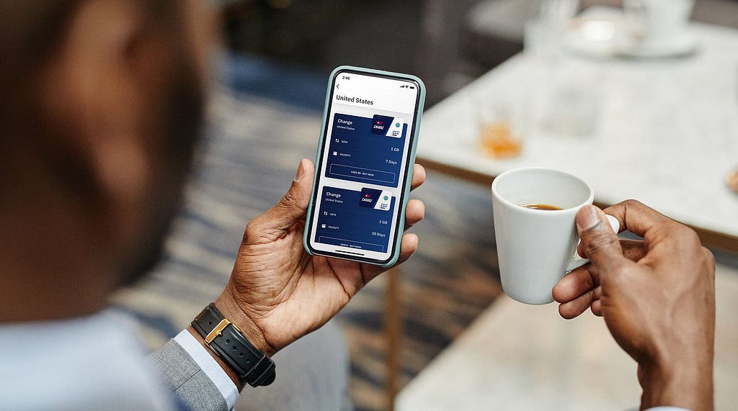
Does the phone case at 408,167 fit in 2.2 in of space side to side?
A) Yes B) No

B

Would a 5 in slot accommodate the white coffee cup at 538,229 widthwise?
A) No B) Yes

B

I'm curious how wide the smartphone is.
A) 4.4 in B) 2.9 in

B

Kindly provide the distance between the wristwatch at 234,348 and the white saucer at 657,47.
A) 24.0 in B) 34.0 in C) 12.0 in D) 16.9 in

B

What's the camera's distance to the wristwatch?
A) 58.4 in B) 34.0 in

B

